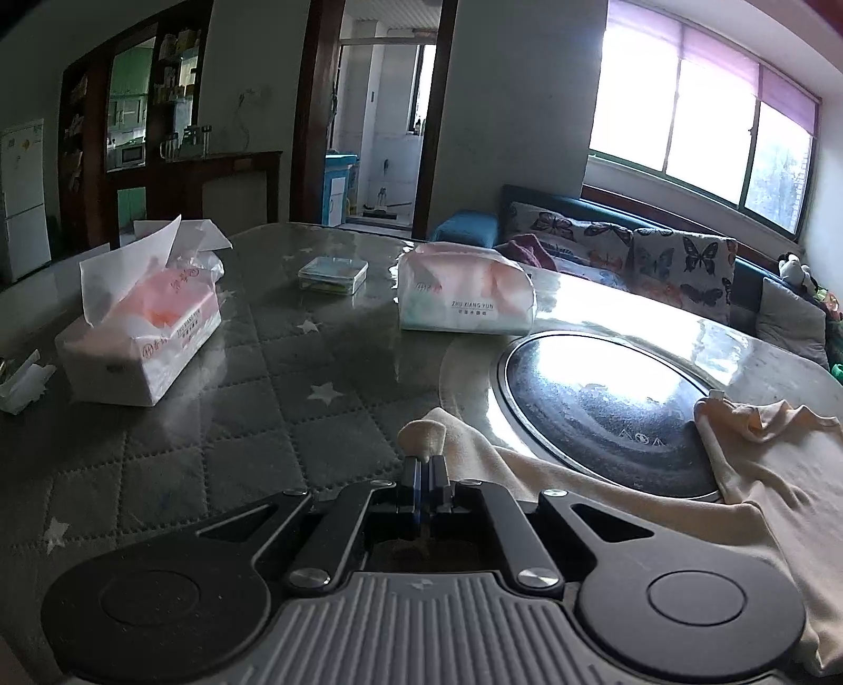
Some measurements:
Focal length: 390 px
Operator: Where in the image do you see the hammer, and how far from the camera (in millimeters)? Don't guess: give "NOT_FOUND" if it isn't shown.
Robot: NOT_FOUND
Operator: Locate the opened tissue pack with one point. Don't guess: give "NOT_FOUND" if it isn't shown.
Robot: [145, 338]
Operator: Locate the round table and estimate the distance from the camera (millimeters). Don't guess: give "NOT_FOUND" if it isn't shown.
Robot: [327, 338], 324 mm
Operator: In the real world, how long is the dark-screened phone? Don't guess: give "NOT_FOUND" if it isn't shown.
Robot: NOT_FOUND
Operator: What's the depth to the quilted star-patterned table cover located at [295, 422]? Don't guess: give "NOT_FOUND" if it isn't shown.
Robot: 232 mm
Operator: At which pixel can you see a closed tissue pack, and how far away, in millimeters? Don't guess: give "NOT_FOUND" if it isn't shown.
Robot: [467, 290], 331 mm
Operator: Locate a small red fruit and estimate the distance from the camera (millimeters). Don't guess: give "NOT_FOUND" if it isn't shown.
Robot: NOT_FOUND
